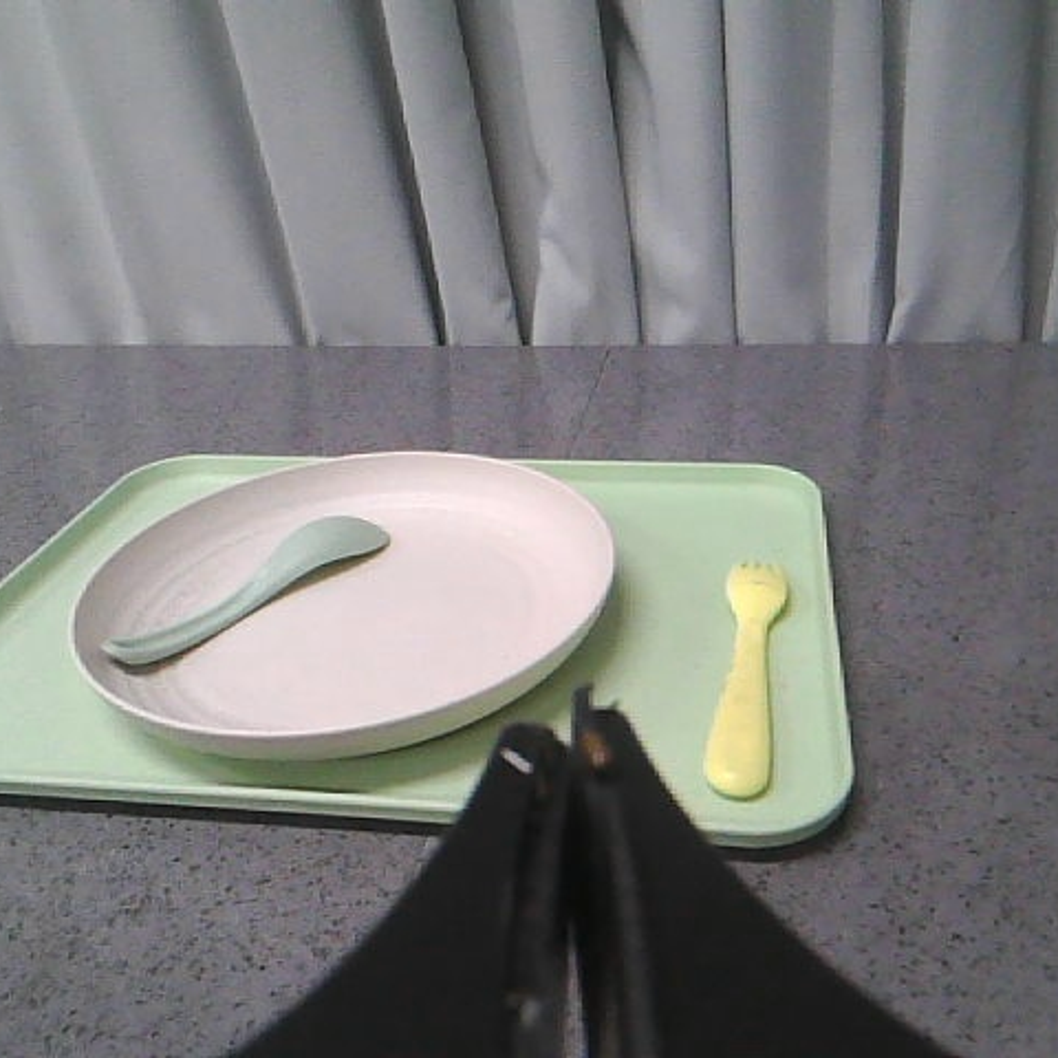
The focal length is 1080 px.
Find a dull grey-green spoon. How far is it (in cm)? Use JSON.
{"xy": [247, 587], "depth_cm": 48.9}
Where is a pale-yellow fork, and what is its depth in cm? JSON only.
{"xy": [750, 673], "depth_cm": 41.9}
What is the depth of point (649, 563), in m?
0.507
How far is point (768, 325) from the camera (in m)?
0.776
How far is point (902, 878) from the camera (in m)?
0.335
